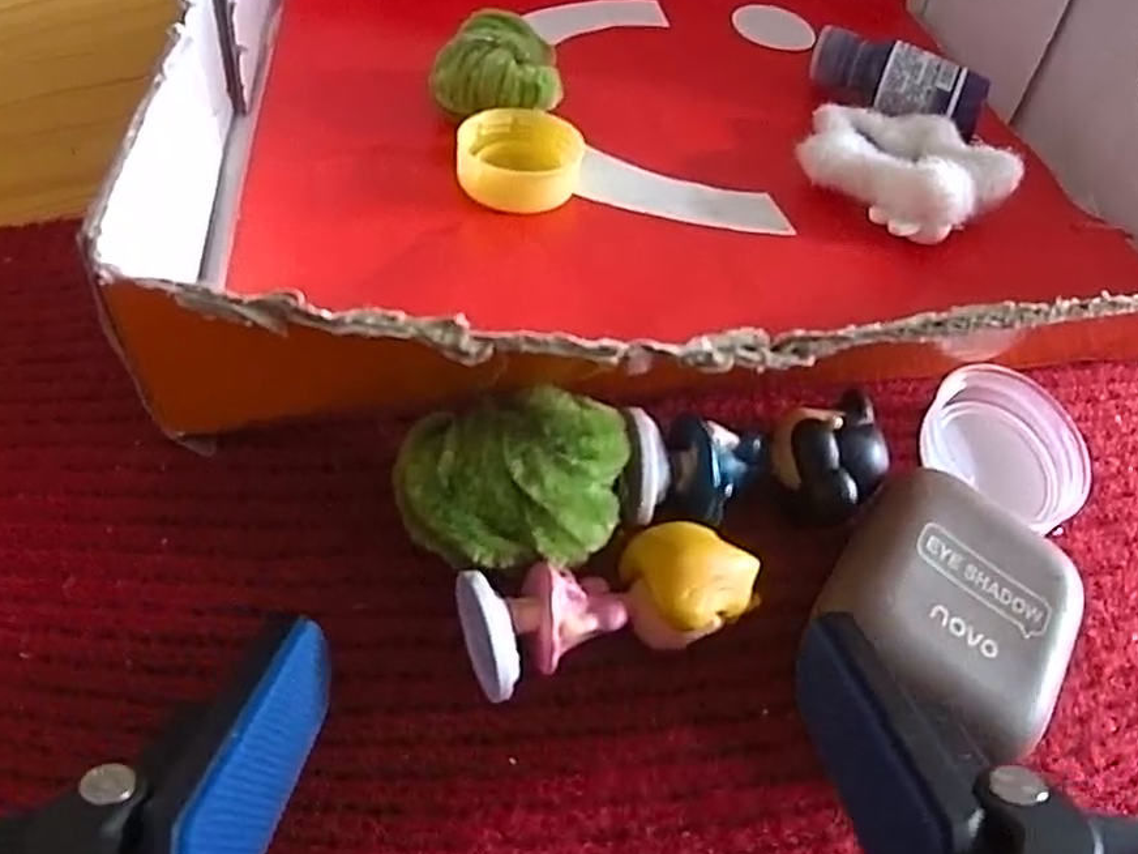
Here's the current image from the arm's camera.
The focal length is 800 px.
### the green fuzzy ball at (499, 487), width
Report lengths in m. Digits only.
0.035

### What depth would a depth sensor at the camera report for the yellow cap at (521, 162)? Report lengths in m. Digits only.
0.191

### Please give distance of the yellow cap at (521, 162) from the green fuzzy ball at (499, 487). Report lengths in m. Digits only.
0.105

